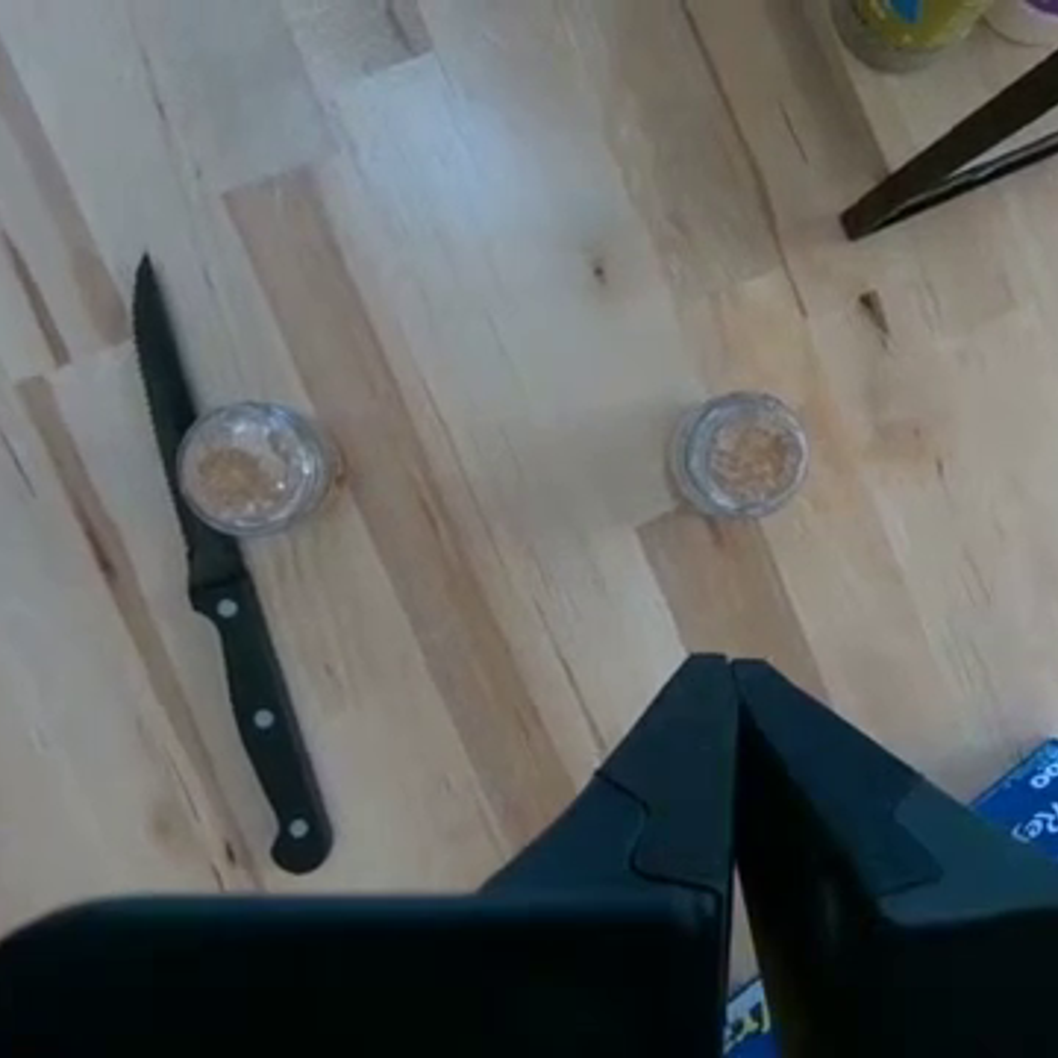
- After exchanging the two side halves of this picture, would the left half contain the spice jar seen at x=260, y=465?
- No.
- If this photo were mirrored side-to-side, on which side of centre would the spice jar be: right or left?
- Right.
